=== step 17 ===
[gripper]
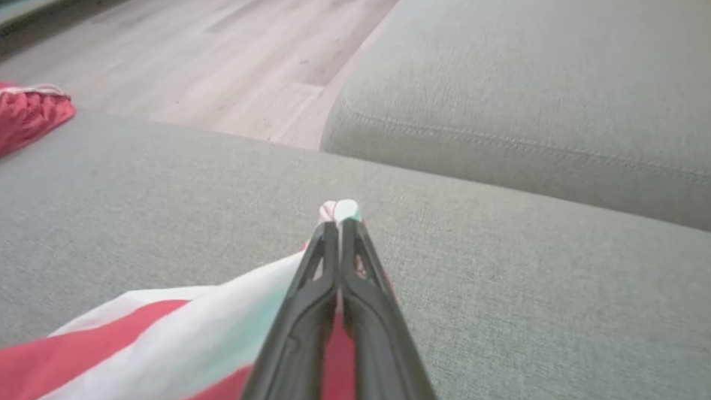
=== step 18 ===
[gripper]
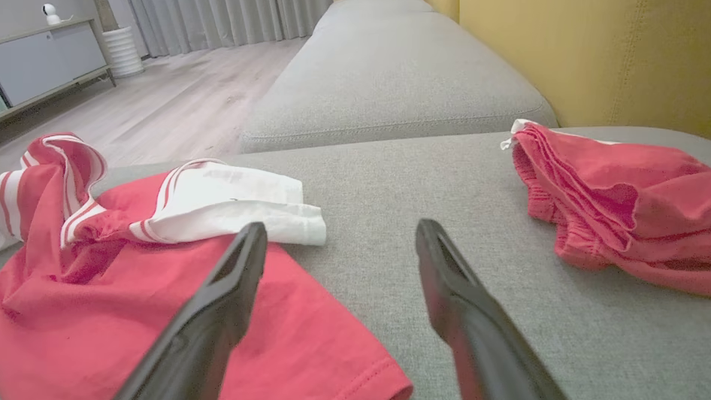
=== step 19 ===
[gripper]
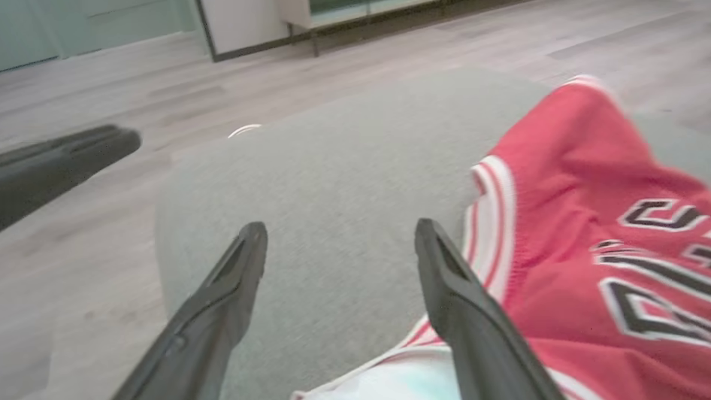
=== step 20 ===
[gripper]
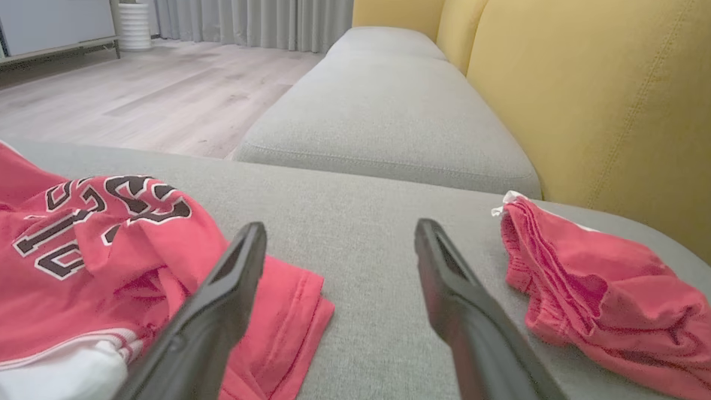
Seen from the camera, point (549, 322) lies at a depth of 24 cm.
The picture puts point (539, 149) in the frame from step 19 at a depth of 23 cm.
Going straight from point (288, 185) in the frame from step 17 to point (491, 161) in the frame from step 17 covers 23 cm.
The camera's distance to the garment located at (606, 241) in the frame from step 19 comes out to 21 cm.
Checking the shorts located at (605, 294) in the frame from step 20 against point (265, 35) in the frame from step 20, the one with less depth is the shorts located at (605, 294) in the frame from step 20.
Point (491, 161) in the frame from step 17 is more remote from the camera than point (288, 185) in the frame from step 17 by 10 cm.
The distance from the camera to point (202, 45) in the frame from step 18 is 366 cm.
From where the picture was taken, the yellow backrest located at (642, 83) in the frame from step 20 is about 50 cm away.
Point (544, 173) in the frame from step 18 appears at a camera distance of 26 cm.
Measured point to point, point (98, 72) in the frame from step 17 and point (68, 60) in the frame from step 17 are 25 cm apart.
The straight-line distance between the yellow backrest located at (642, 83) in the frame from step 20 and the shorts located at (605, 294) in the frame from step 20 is 42 cm.
